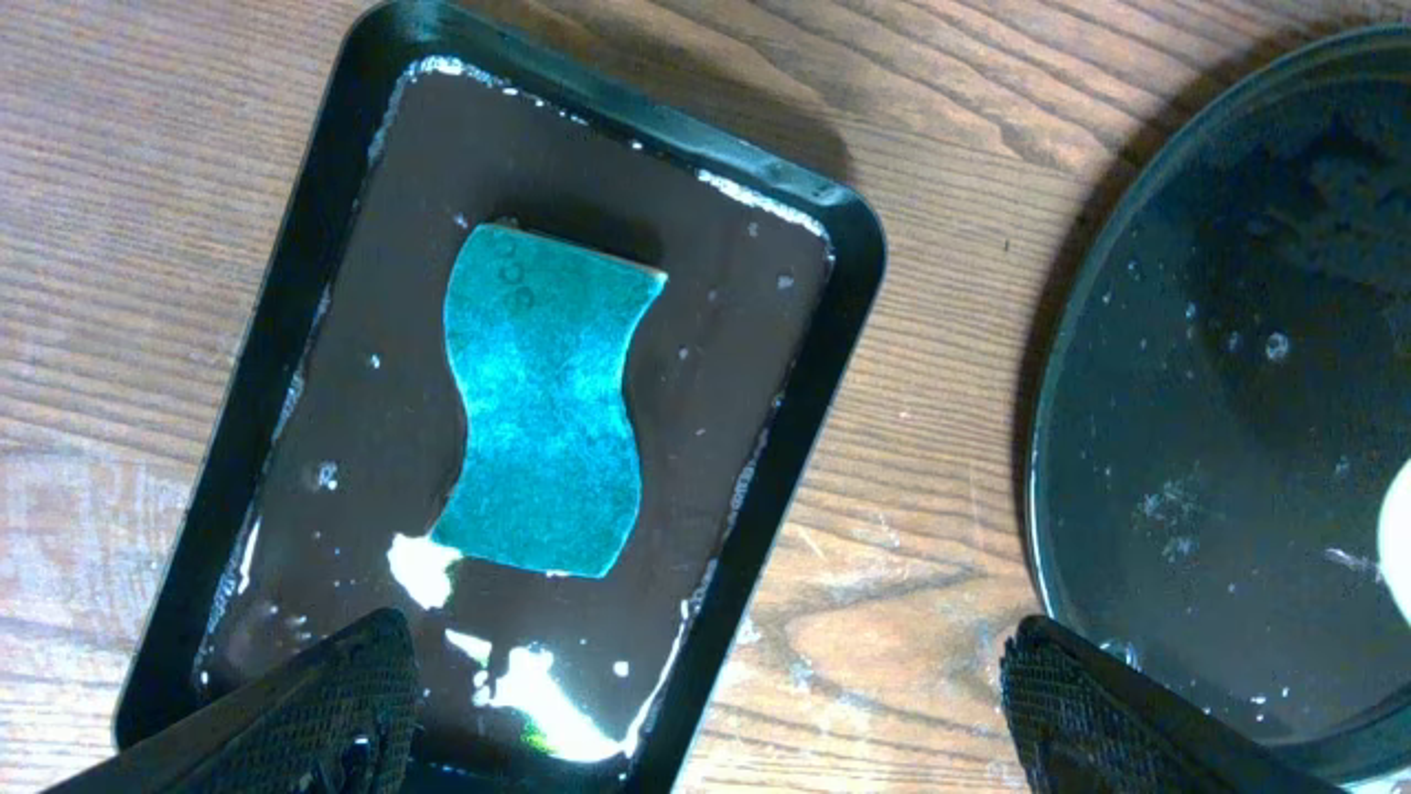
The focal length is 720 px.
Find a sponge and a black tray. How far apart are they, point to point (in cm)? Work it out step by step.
Sponge: pixel (552, 298), depth ≈ 24.6 cm
Black tray: pixel (404, 34), depth ≈ 24.0 cm
Gap in the image plane ≈ 10.1 cm
Depth gap = 24.6 − 24.0 = 0.6 cm
Total distance = √(gap in the image plane² + depth gap²) = √(10.1² + 0.6²) = 10.1 cm
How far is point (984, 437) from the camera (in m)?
0.318
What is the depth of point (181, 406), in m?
0.256
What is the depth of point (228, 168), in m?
0.248
